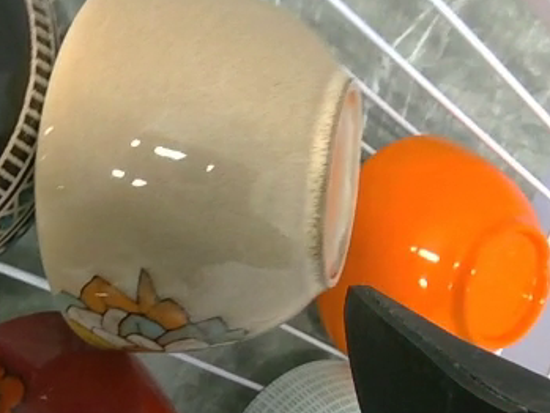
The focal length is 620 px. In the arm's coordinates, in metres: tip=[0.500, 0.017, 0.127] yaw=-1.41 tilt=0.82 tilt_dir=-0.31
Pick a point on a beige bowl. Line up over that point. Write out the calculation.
Beige bowl: at (197, 159)
Where the gripper would land: (164, 295)
Offset right in the image ~ 0.004 m
Offset up in the image ~ 0.034 m
Image right, in the arm's axes = (cos(yaw), sin(yaw)) = (cos(-1.41), sin(-1.41)) = (0.160, -0.987)
Image up, in the arm's axes = (-sin(yaw), cos(yaw)) = (0.987, 0.160)
Move = offset right * image right + offset up * image up = 0.004 * (0.160, -0.987) + 0.034 * (0.987, 0.160) = (0.034, 0.001) m
Goal = tip + move = (0.500, 0.017) + (0.034, 0.001) = (0.534, 0.018) m
Distance to move = sqrt(0.034**2 + 0.001**2) = 0.034 m
Lined up to begin with (within 0.02 m)? 0.034 >= 0.02, so no
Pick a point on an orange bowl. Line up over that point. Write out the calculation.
Orange bowl: at (449, 241)
Where the gripper would land: (164, 295)
Offset right in the image ~ 0.145 m
Offset up in the image ~ -0.008 m (as if seen from straight overhead; perspective puts the point's pixel above the landing spot)
Image right, in the arm's axes = (cos(yaw), sin(yaw)) = (cos(-1.41), sin(-1.41)) = (0.160, -0.987)
Image up, in the arm's axes = (-sin(yaw), cos(yaw)) = (0.987, 0.160)
Move = offset right * image right + offset up * image up = 0.145 * (0.160, -0.987) + (-0.008) * (0.987, 0.160) = (0.015, -0.144) m
Goal = tip + move = (0.500, 0.017) + (0.015, -0.144) = (0.515, -0.127) m
Distance to move = sqrt(0.015**2 + (-0.144)**2) = 0.145 m
Lined up to begin with (within 0.02 m)? 0.145 >= 0.02, so no
